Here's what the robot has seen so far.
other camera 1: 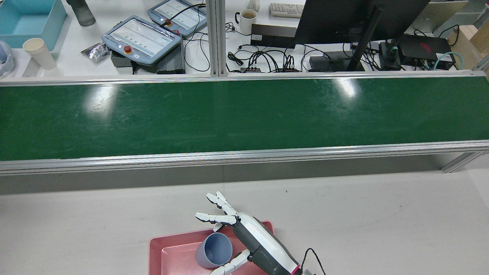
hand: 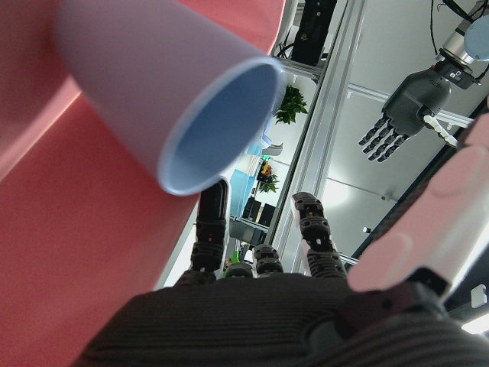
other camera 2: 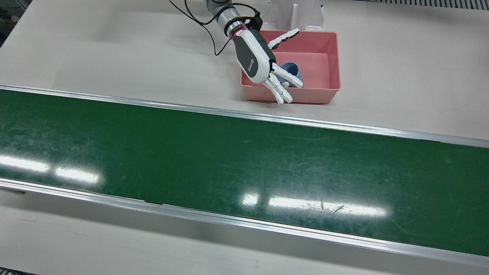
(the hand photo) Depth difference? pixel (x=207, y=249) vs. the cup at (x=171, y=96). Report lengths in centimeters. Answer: Approximately 6.4 cm.
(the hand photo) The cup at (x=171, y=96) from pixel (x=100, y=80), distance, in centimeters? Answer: Approximately 3.1 cm.
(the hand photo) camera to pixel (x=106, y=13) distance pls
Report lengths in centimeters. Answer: Approximately 10.9 cm.
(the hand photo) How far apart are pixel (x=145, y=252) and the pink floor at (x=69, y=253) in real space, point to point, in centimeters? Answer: Approximately 3.1 cm.
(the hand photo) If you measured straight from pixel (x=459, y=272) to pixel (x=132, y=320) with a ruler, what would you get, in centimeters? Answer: Approximately 6.9 cm.
